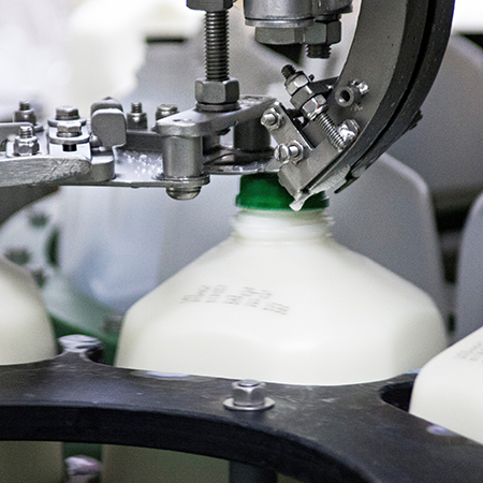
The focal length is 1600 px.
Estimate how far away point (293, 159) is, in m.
0.64
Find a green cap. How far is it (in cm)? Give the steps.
Position in the image: (271, 194)
Opposite edges: (240, 189), (326, 204)
Span in the image = sqrt((326 - 240)^2 + (204 - 189)^2) = 87 px
Actual span: about 3.7 cm
Distance = focal length * actual span / span in the image = 1600 * 3.7 / 87 = 68.0 cm
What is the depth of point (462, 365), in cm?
60.3
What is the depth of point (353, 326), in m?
0.65
